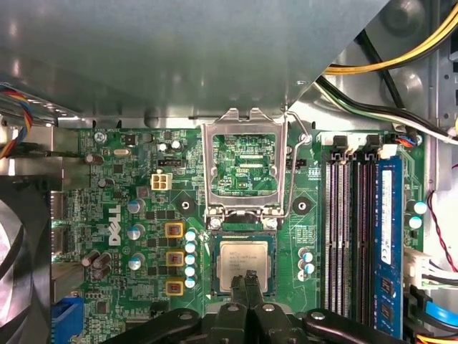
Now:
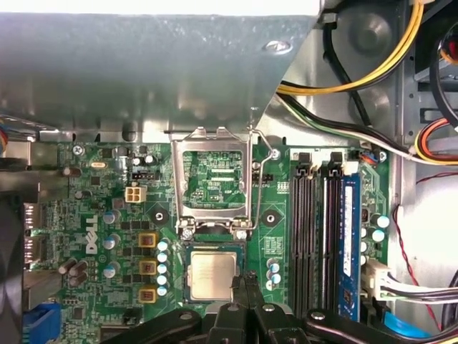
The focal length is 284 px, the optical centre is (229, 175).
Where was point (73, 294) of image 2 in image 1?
[96, 287]
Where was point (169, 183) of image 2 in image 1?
[195, 171]
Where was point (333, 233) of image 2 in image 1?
[368, 220]
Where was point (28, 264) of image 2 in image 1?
[51, 255]
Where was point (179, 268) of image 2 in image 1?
[207, 259]
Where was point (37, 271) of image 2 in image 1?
[59, 263]
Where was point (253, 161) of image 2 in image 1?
[287, 145]
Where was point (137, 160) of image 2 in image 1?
[163, 146]
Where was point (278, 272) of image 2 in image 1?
[311, 262]
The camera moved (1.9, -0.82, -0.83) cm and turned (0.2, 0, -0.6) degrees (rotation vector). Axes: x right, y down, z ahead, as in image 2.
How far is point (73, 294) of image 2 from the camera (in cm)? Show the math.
Same point in image 1: (96, 287)
Lens distortion: small
With the camera's turn undone = (96, 287) rotated by (-0.2, 0, 0.6) degrees = (95, 287)
Shift in x = 95 - 73 = 22 px
Pixels from centre = 95 - 229 = -134 px
Depth = (focal length * move right - pixels from centre * move ahead) / shift = (284 * 1.9 - (-134) * (-0.83)) / 22 = (539.6 - 111.22) / 22 = 428.38 / 22 = 19.5 cm
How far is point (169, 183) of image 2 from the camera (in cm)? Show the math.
Same point in image 1: (195, 171)
Lens distortion: small
With the camera's turn undone = (195, 171) rotated by (-0.2, 0, 0.6) degrees = (195, 172)
Shift in x = 195 - 169 = 26 px
Pixels from centre = 195 - 229 = -34 px
Depth = (focal length * move right - pixels from centre * move ahead) / shift = (284 * 1.9 - (-34) * (-0.83)) / 26 = (539.6 - 28.22) / 26 = 511.38 / 26 = 19.7 cm
